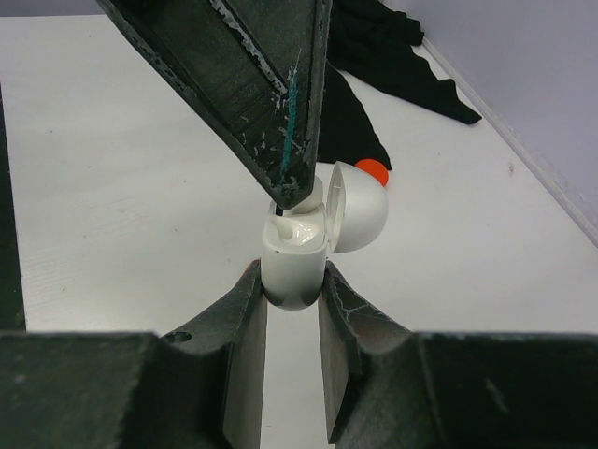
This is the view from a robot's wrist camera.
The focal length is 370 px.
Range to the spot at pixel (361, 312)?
3.6 inches

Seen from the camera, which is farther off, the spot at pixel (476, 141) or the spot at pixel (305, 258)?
The spot at pixel (476, 141)

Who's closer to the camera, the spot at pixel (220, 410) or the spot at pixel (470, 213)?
The spot at pixel (220, 410)

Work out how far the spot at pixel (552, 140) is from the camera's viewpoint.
21.8 inches

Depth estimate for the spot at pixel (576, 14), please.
19.2 inches

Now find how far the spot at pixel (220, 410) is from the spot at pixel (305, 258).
2.0 inches

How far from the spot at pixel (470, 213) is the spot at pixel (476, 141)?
6.2 inches

